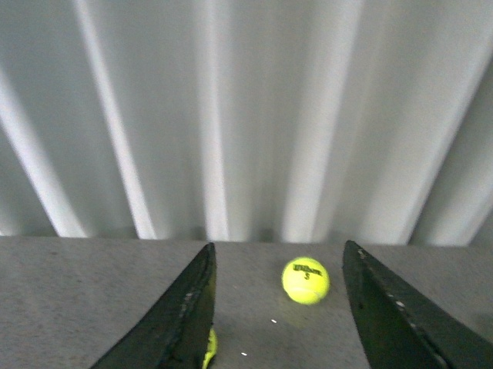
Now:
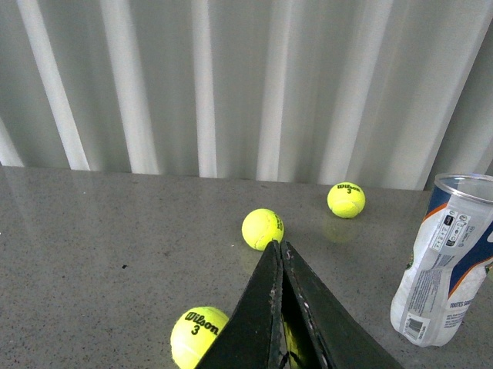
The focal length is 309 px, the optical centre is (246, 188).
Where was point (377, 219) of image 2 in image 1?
[346, 300]
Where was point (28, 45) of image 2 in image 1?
out of view
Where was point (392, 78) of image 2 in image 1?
[363, 125]
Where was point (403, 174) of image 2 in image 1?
[381, 229]
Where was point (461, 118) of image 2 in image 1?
[452, 167]
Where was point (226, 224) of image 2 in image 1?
hidden
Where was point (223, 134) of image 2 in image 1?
[157, 194]
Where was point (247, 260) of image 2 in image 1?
out of view
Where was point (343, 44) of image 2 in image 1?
[296, 88]
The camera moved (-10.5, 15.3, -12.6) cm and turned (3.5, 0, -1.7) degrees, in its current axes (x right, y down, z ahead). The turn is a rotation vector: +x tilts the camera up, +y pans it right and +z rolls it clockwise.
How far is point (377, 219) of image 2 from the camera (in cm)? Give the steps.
Match in image 1: (346, 300)
Lens distortion: small
Corrected for the turn = (346, 300) rotated by (-3.5, 0, 1.7) degrees = (345, 325)
Shift in y = 325 - 219 = 106 px
Pixels from centre = 325 - 188 = 137 px
Depth = (focal length * move down - pixels from centre * move ahead) / shift = (309 * 15.3 - 137 * (-12.6)) / 106 = (4727.7 - (-1726.2)) / 106 = 6453.9 / 106 = 60.9 cm
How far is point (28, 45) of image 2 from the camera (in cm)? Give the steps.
Match in image 1: out of view, so can't triangulate
Depth by eye: about 57.7 cm
